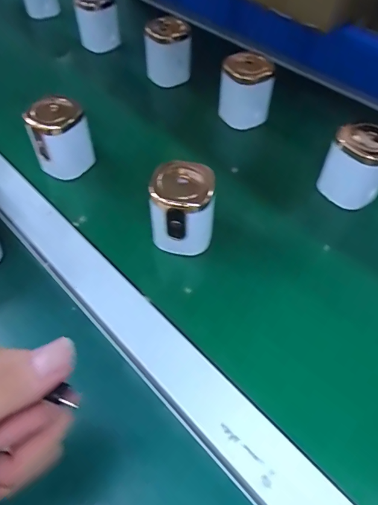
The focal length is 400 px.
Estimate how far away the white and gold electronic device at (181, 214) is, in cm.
36.2
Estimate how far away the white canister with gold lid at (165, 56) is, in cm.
56.3
